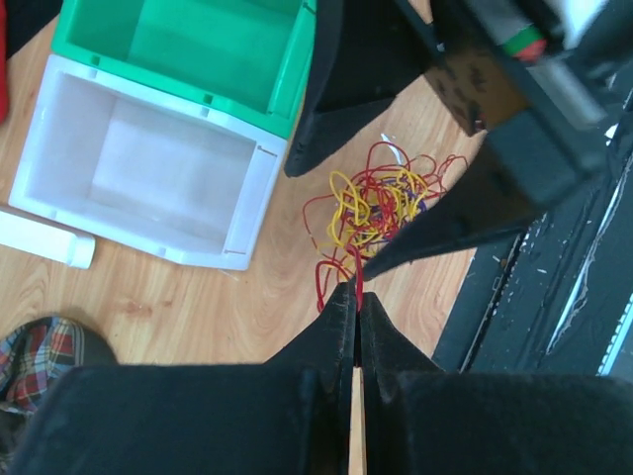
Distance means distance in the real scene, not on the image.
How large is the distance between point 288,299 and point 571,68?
347 mm

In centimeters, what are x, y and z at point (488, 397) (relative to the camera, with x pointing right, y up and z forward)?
(1.3, -1.2, 3.2)

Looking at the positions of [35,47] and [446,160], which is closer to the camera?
[446,160]

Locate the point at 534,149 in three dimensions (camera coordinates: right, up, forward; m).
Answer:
(0.049, 0.020, 0.091)

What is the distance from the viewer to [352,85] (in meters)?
0.167

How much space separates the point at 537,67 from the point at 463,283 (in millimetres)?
344

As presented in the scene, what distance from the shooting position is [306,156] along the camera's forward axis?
194 mm

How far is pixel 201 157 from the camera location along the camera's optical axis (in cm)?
41.2

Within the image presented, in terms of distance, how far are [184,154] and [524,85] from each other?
14.41 inches

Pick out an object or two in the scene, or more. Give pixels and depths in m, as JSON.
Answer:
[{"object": "green bin", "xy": [190, 49], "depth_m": 0.405}, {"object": "white bin", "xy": [140, 168], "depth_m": 0.418}]

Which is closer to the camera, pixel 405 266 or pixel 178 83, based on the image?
pixel 178 83

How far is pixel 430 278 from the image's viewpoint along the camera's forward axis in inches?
15.75

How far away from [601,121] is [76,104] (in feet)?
1.271

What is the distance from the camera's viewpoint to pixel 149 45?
408mm

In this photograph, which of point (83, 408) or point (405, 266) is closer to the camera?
point (83, 408)

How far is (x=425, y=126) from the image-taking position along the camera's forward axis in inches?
15.39

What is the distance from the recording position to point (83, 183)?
1.351ft

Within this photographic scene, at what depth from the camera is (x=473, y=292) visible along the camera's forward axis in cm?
41.2
